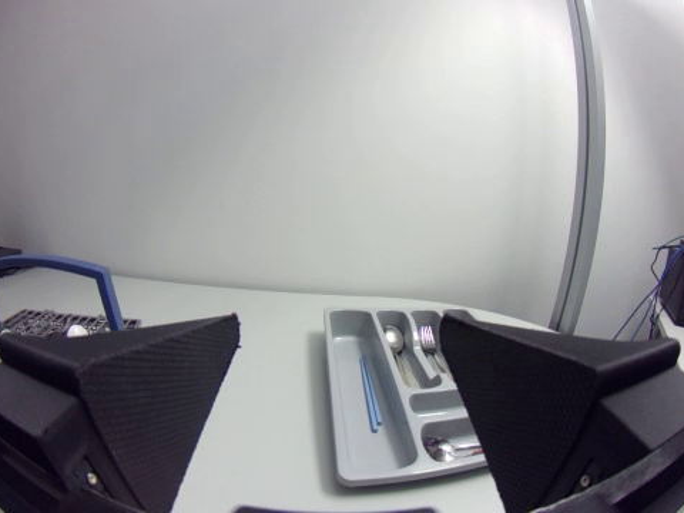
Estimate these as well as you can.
1. Tell me how far into the scene pixel <372, 406> sits, measured from the camera. Answer in a sentence.
It's roughly 398 mm from the lens.
2. Can you tell how far the organizer at <391, 392> is from the camera? Answer in a sentence.
The depth is 398 mm.
3. Camera distance of pixel <274, 150>? Answer in a sentence.
I'd say 732 mm.
4. Which one is deeper in the image, pixel <304, 452> or pixel <297, 258>? Answer in a sentence.
Pixel <297, 258> is more distant.
5. Pixel <304, 452> from the organizer at <391, 392>, distance? Answer in a sentence.
My estimate is 140 mm.
